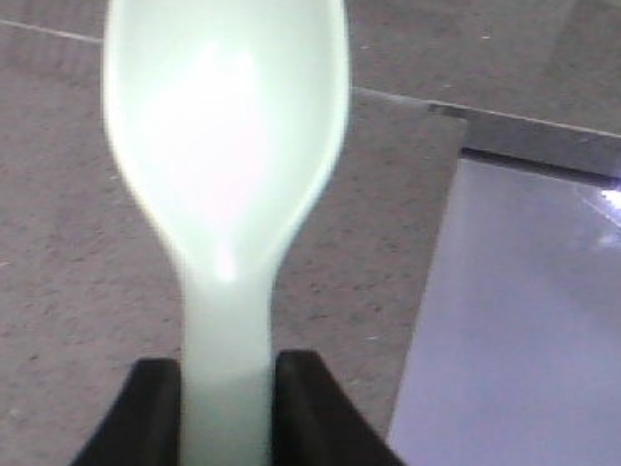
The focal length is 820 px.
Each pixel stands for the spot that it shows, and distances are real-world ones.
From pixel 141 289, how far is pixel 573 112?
1.183ft

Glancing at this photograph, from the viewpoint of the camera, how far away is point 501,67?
27.76 inches

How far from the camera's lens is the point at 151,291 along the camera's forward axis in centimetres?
55.0

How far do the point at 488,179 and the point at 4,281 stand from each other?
15.26 inches

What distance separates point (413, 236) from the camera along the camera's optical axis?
586 mm

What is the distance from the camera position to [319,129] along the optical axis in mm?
141

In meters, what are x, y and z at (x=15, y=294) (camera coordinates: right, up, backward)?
(-0.199, -0.042, -0.547)

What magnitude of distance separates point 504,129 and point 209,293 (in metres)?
0.564

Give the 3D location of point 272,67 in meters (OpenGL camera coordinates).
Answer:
(-0.007, 0.029, -0.146)

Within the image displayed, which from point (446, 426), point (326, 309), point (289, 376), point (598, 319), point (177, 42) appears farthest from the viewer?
point (446, 426)

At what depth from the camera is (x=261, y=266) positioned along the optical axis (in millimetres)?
130

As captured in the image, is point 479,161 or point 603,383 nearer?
point 479,161

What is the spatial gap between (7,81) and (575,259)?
1.682ft

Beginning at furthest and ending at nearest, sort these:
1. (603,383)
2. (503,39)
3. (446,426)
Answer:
(446,426), (603,383), (503,39)

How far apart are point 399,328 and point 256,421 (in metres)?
0.425

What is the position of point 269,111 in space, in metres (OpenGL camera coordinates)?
(-0.007, 0.021, -0.144)

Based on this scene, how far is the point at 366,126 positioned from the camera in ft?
2.162

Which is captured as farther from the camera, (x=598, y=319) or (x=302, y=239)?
(x=598, y=319)

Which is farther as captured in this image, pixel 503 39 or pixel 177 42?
pixel 503 39

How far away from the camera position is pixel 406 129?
2.160ft

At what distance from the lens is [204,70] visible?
146mm

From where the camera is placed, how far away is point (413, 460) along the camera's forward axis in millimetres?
1081

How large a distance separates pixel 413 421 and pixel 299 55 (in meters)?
0.910
